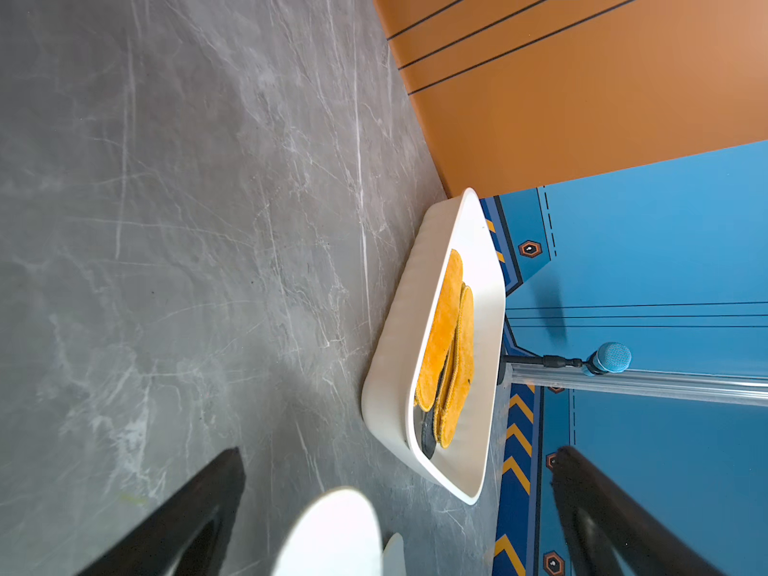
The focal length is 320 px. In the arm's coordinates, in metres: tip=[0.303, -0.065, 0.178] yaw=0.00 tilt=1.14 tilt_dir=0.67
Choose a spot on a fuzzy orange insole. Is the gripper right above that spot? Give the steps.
Fuzzy orange insole: at (444, 337)
Going straight down, the gripper lands at: (141, 404)
Gap right in the picture: about 0.292 m
Gap up in the picture: about 0.030 m
Picture right, in the arm's axes = (cos(yaw), sin(yaw)) = (cos(0.00), sin(0.00)) = (1.000, 0.000)
Picture up, in the arm's axes = (-sin(yaw), cos(yaw)) = (0.000, 1.000)
Move = gap right * picture right + gap up * picture up = 0.292 * (1.000, 0.000) + 0.030 * (0.000, 1.000) = (0.292, 0.030) m
New position = tip + move = (0.303, -0.065) + (0.292, 0.030) = (0.595, -0.035) m
Length of the move = sqrt(0.292^2 + 0.030^2) = 0.294 m
Lined up (within 0.02 m)? 0.294 >= 0.02, so no
